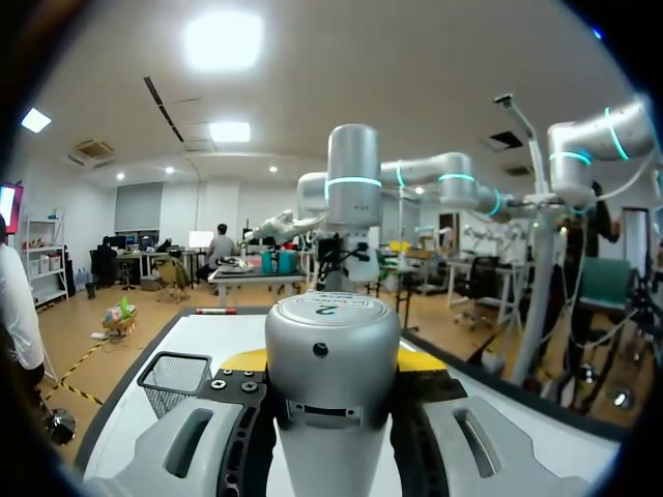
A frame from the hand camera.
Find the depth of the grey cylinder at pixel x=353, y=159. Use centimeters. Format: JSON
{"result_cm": 34.4}
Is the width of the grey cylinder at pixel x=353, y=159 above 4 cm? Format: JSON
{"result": true}
